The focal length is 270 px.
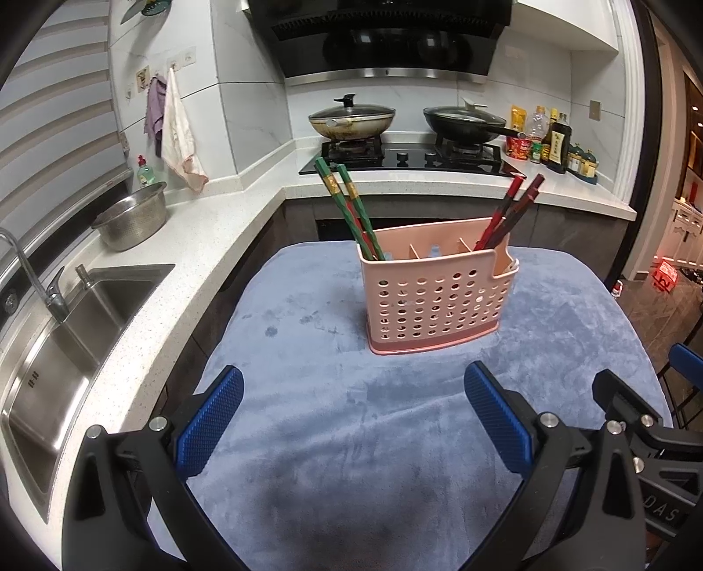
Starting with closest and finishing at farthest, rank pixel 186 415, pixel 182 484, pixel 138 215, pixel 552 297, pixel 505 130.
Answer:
pixel 182 484 < pixel 186 415 < pixel 552 297 < pixel 138 215 < pixel 505 130

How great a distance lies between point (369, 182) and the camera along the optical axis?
0.710 metres

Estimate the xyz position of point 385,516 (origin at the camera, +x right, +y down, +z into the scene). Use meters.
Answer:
(0.032, 0.215, 0.181)

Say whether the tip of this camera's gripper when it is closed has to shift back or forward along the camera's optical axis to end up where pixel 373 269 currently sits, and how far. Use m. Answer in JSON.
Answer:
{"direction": "forward", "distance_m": 0.123}

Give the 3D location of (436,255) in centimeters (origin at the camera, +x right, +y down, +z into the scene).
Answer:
(10.4, -3.6, 31.6)

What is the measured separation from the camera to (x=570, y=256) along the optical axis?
18.31 inches

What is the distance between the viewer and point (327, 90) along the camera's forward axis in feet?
3.293

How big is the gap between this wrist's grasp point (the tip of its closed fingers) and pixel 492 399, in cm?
7.2

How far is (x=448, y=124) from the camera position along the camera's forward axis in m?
0.774

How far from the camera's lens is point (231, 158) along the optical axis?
2.280ft

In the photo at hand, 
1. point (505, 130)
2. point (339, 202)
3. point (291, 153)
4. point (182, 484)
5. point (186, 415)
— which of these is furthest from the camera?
point (291, 153)

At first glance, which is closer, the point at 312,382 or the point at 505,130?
the point at 312,382

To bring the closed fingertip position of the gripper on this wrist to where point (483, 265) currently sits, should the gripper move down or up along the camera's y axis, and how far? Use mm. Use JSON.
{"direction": "up", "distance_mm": 55}

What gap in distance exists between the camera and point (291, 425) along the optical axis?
0.868 ft

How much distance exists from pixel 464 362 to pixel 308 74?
121.8 centimetres

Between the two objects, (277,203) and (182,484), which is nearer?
(182,484)

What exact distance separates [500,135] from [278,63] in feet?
3.548

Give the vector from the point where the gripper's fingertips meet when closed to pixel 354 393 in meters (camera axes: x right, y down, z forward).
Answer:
(0.004, 0.090, 0.163)

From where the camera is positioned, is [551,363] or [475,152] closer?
[551,363]

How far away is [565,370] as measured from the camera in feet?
0.853

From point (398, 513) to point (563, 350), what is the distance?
0.297m

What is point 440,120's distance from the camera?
0.784 meters

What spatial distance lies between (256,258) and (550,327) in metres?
0.604

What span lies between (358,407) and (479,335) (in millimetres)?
187

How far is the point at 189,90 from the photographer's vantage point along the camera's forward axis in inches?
21.14

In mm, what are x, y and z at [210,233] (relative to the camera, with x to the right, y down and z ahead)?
(-327, -121, 557)

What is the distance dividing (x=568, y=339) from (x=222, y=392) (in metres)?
0.421
